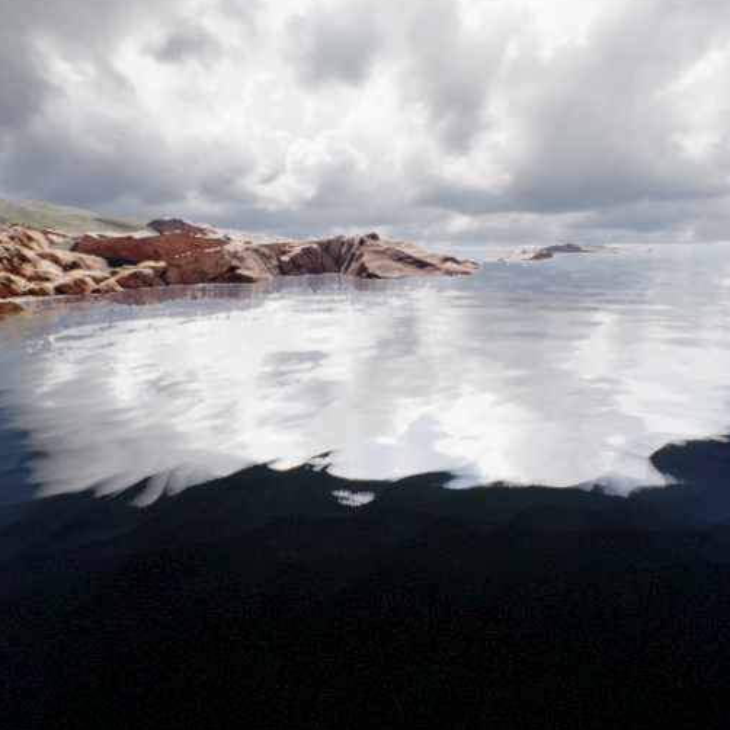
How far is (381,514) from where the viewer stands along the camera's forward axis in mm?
15113

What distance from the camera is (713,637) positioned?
10018 millimetres

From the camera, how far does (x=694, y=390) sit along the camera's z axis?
26.4m

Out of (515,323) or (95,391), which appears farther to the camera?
(515,323)

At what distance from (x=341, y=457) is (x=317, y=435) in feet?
8.58

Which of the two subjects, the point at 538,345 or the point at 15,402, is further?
the point at 538,345

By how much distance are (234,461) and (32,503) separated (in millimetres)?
6984

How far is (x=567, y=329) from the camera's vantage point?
44.9 m

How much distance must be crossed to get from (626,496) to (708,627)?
5694mm

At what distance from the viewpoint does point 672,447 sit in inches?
760

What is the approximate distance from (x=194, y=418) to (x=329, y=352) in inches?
602

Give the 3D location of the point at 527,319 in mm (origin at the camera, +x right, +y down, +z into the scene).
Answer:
(17766, -4981, 51038)

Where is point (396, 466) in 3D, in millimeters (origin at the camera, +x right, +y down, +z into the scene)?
(1249, 4029, 18344)

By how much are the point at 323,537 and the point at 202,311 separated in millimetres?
54612

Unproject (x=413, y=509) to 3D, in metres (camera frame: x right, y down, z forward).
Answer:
(1.63, 4.83, 15.32)

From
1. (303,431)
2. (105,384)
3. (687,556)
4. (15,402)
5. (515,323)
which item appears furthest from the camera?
(515,323)

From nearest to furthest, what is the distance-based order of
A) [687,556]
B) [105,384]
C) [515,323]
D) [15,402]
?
[687,556], [15,402], [105,384], [515,323]

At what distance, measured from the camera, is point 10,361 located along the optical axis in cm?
3783

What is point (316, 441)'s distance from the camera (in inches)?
820

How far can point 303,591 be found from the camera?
1179 cm

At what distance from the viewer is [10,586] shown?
12.3 metres

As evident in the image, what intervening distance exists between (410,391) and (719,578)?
1745 cm

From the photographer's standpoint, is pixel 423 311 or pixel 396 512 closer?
pixel 396 512
